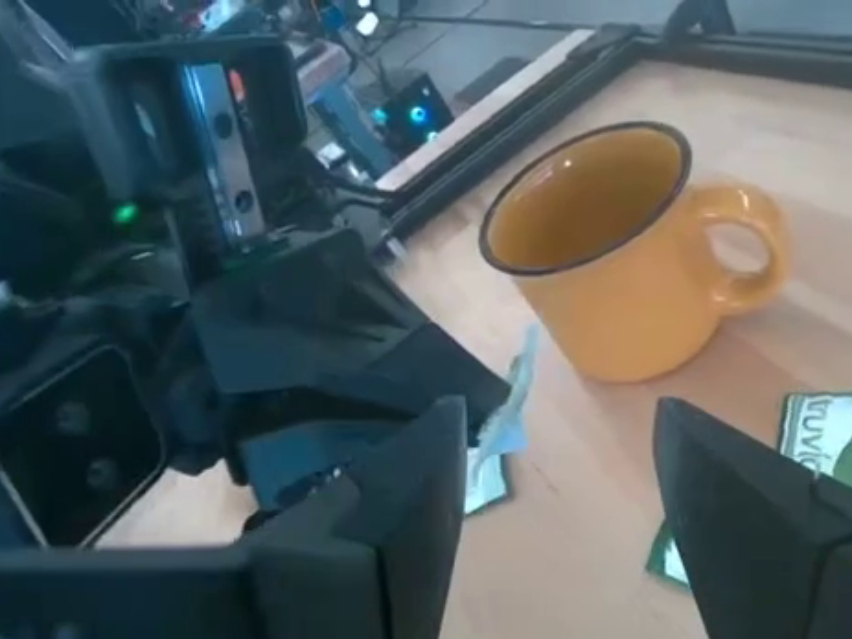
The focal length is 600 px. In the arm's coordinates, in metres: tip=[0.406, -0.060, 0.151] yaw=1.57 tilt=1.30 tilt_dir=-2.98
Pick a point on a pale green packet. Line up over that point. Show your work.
Pale green packet: pixel (830, 431)
Going straight down, the gripper lands: below the image
Error right in the image ~ 0.054 m
Error up in the image ~ 0.094 m
Image right, in the arm's axes = (cos(yaw), sin(yaw)) = (cos(1.57), sin(1.57)) = (0.001, 1.000)
Image up, in the arm's axes = (-sin(yaw), cos(yaw)) = (-1.000, 0.001)
Move = error right * image right + error up * image up = 0.054 * (0.001, 1.000) + 0.094 * (-1.000, 0.001) = (-0.094, 0.054) m
Goal = tip + move = (0.406, -0.060) + (-0.094, 0.054) = (0.312, -0.006) m
Length of the move = sqrt((-0.094)**2 + 0.054**2) = 0.108 m
Lined up before the move (within 0.02 m)? 0.108 >= 0.02, so no
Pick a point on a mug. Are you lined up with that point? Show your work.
Mug: pixel (597, 220)
Going straight down, the gripper lands: below the image
Error right in the image ~ -0.008 m
Error up in the image ~ 0.231 m
Image right, in the arm's axes = (cos(yaw), sin(yaw)) = (cos(1.57), sin(1.57)) = (0.001, 1.000)
Image up, in the arm's axes = (-sin(yaw), cos(yaw)) = (-1.000, 0.001)
Move = error right * image right + error up * image up = -0.008 * (0.001, 1.000) + 0.231 * (-1.000, 0.001) = (-0.231, -0.008) m
Goal = tip + move = (0.406, -0.060) + (-0.231, -0.008) = (0.175, -0.068) m
Length of the move = sqrt((-0.231)**2 + (-0.008)**2) = 0.231 m
Lined up (within 0.02 m)? 0.231 >= 0.02, so no
